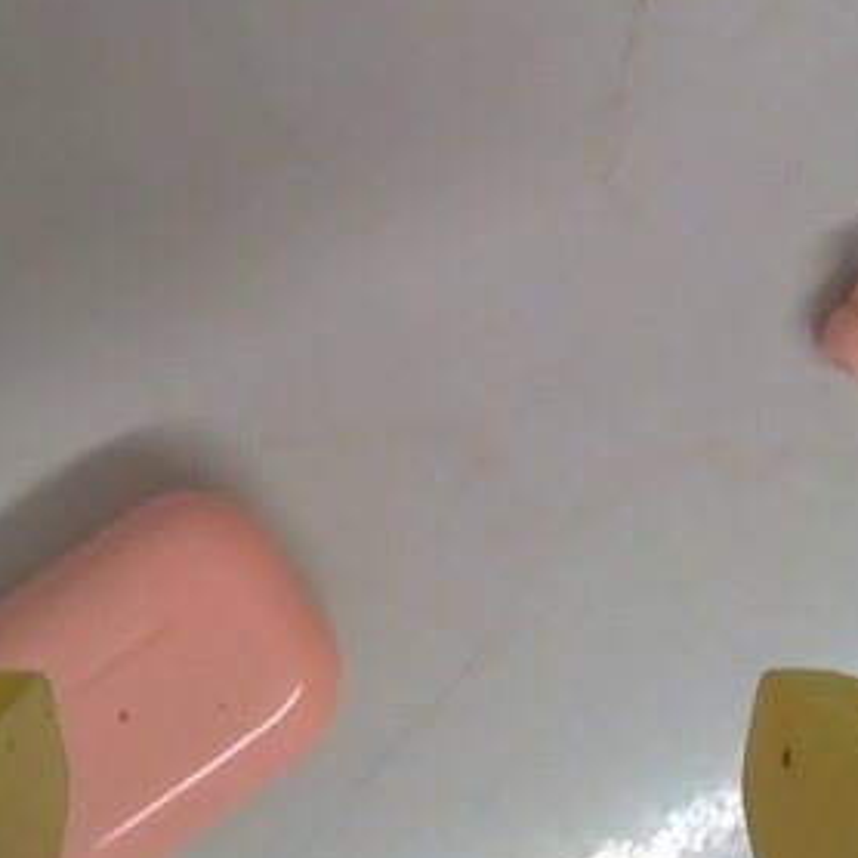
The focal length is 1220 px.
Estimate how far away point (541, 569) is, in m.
0.200
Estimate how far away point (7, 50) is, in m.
0.192
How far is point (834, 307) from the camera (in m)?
0.208
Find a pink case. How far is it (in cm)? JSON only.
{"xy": [183, 646], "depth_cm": 17.3}
